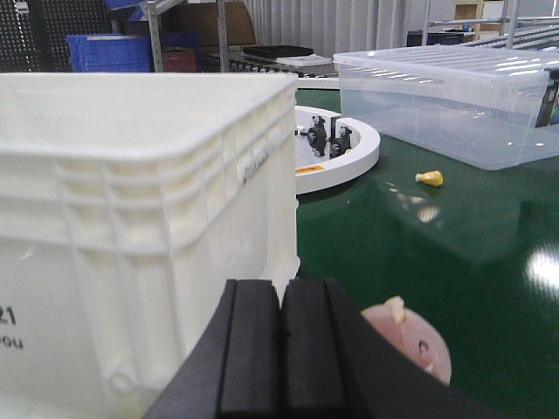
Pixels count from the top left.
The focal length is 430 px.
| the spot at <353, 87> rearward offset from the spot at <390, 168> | 32.0 cm. |
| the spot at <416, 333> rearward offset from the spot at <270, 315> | 22.4 cm. |
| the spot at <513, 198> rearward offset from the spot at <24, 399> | 42.3 cm. |
